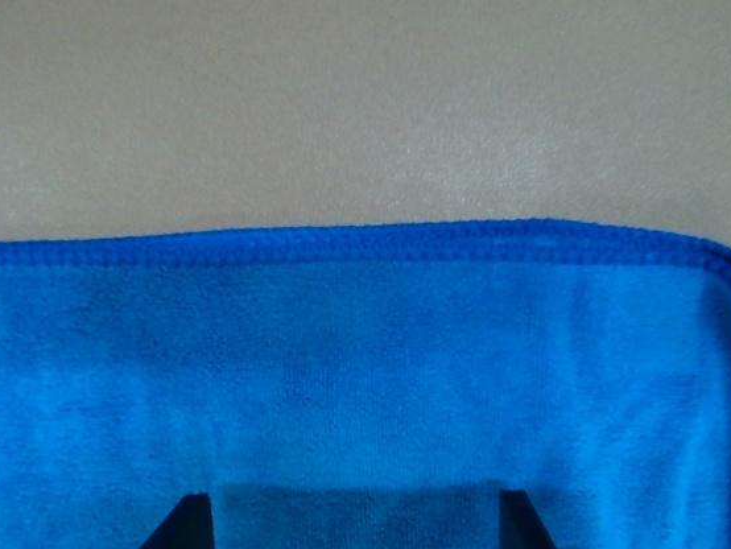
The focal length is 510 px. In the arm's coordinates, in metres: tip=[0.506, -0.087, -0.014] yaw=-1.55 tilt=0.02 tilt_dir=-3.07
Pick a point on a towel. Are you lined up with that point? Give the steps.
Towel: at (350, 383)
Going straight down, the gripper lands at: (356, 504)
Offset right in the picture ≈ 0.001 m
Offset up in the picture ≈ 0.044 m
Picture right, in the arm's axes = (cos(yaw), sin(yaw)) = (cos(-1.55), sin(-1.55)) = (0.021, -1.000)
Picture up, in the arm's axes = (-sin(yaw), cos(yaw)) = (1.000, 0.021)
Move = offset right · picture right + offset up · picture up = 0.001 · (0.021, -1.000) + 0.044 · (1.000, 0.021) = (0.044, 0.000) m
Target = tip + move = (0.506, -0.087) + (0.044, 0.000) = (0.550, -0.087) m
Distance to move = √(0.044² + 0.000²) = 0.044 m
Lined up (within 0.02 m)? 0.044 ≥ 0.02, so no
